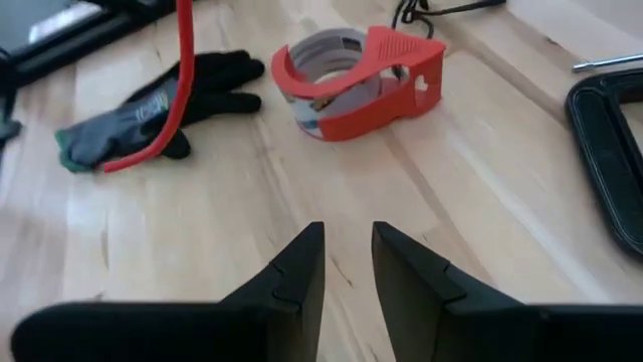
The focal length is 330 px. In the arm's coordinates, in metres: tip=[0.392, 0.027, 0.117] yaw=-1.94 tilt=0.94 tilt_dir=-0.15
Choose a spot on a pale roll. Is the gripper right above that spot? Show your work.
Pale roll: at (364, 97)
Where the gripper would land: (389, 302)
Error right in the picture ≈ 0.000 m
Error up in the picture ≈ 0.141 m
Picture right, in the arm's axes = (cos(yaw), sin(yaw)) = (cos(-1.94), sin(-1.94)) = (-0.361, -0.933)
Picture up, in the arm's axes = (-sin(yaw), cos(yaw)) = (0.933, -0.361)
Move = error right · picture right + error up · picture up = 0.000 · (-0.361, -0.933) + 0.141 · (0.933, -0.361) = (0.132, -0.051) m
New position = tip + move = (0.392, 0.027) + (0.132, -0.051) = (0.524, -0.024) m
Distance to move = √(0.132² + (-0.051)²) = 0.142 m
Lined up (within 0.02 m)? 0.142 ≥ 0.02, so no
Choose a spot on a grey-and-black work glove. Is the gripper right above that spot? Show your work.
Grey-and-black work glove: at (151, 105)
Where the gripper would land: (389, 302)
Error right in the picture ≈ -0.235 m
Error up in the picture ≈ 0.213 m
Picture right, in the arm's axes = (cos(yaw), sin(yaw)) = (cos(-1.94), sin(-1.94)) = (-0.361, -0.933)
Picture up, in the arm's axes = (-sin(yaw), cos(yaw)) = (0.933, -0.361)
Move = error right · picture right + error up · picture up = -0.235 · (-0.361, -0.933) + 0.213 · (0.933, -0.361) = (0.284, 0.142) m
New position = tip + move = (0.392, 0.027) + (0.284, 0.142) = (0.676, 0.169) m
Distance to move = √(0.284² + 0.142²) = 0.318 m
Lined up (within 0.02 m)? 0.318 ≥ 0.02, so no
